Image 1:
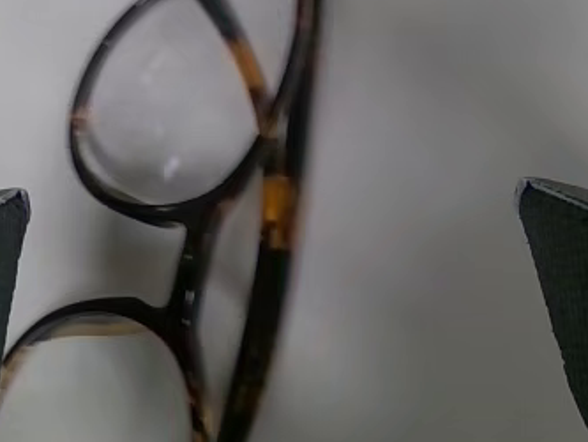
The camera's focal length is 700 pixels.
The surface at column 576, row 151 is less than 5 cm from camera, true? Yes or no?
No
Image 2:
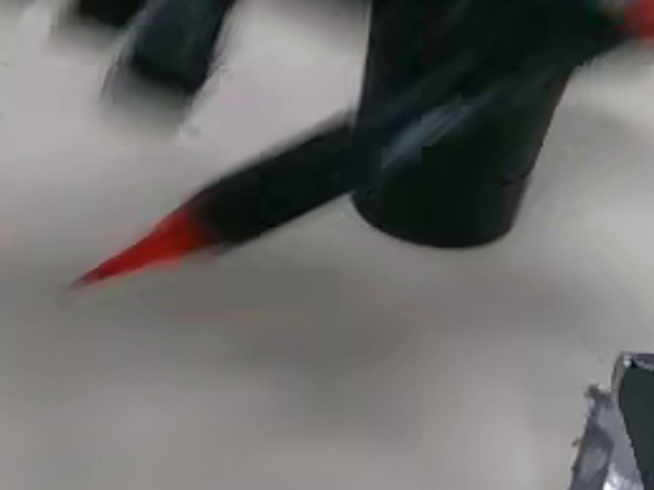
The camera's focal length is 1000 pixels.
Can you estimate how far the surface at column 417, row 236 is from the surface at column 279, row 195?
The vector from the surface at column 279, row 195 to the surface at column 417, row 236 has a length of 12.5 cm.
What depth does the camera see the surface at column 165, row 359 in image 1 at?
From the lens, the surface at column 165, row 359 in image 1 is about 12.7 cm away.
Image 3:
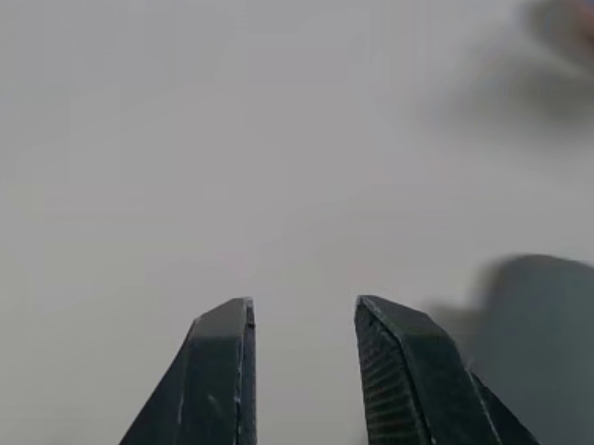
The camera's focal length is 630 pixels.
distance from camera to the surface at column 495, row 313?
Measured from the camera, the surface at column 495, row 313 is 21.1 cm away.
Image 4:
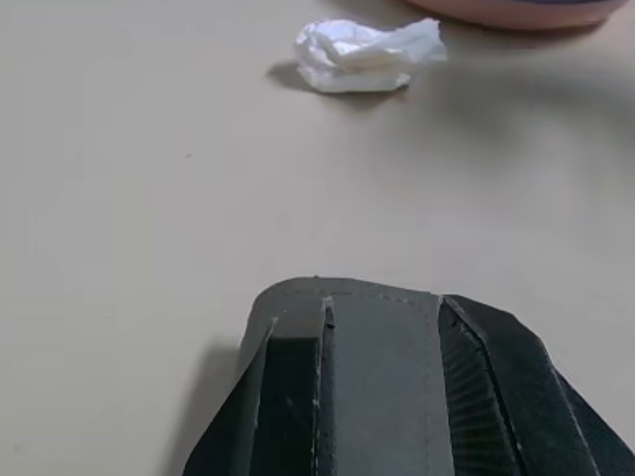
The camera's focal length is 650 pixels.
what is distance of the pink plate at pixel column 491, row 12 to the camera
The pink plate at pixel column 491, row 12 appears at a camera distance of 35.9 cm.
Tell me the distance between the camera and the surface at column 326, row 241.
The image puts the surface at column 326, row 241 at a depth of 22.9 cm.
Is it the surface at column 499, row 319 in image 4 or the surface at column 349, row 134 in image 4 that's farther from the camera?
As for the surface at column 499, row 319 in image 4 and the surface at column 349, row 134 in image 4, the farther away is the surface at column 349, row 134 in image 4.
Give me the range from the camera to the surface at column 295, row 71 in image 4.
The distance from the camera to the surface at column 295, row 71 in image 4 is 32.4 cm.
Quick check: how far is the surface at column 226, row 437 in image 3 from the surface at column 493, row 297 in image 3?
Measured point to point, the surface at column 226, row 437 in image 3 and the surface at column 493, row 297 in image 3 are 17.2 cm apart.
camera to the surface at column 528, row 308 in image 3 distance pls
Looking through the camera, the surface at column 528, row 308 in image 3 is about 21.5 cm away.
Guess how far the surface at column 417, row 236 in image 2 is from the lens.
The depth of the surface at column 417, row 236 in image 2 is 34.1 cm.
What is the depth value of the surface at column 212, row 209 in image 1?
The range from the camera to the surface at column 212, row 209 in image 1 is 13.2 cm.
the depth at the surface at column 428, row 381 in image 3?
The surface at column 428, row 381 in image 3 has a depth from the camera of 7.2 cm.
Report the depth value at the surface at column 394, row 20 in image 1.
The z-distance from the camera to the surface at column 394, row 20 in image 1 is 14.0 cm.
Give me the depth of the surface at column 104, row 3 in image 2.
The depth at the surface at column 104, row 3 in image 2 is 19.9 cm.
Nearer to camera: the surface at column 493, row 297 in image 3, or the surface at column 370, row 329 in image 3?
Of the surface at column 493, row 297 in image 3 and the surface at column 370, row 329 in image 3, the one in front from the camera's view is the surface at column 370, row 329 in image 3.
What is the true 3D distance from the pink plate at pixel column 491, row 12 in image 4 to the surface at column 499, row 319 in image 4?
As the crow flies, the pink plate at pixel column 491, row 12 in image 4 to the surface at column 499, row 319 in image 4 is 31.7 cm.
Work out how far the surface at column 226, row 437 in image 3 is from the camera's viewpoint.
The surface at column 226, row 437 in image 3 is at a depth of 6.3 cm.
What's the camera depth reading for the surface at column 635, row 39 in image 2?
The distance between the lens and the surface at column 635, row 39 in image 2 is 20.7 cm.
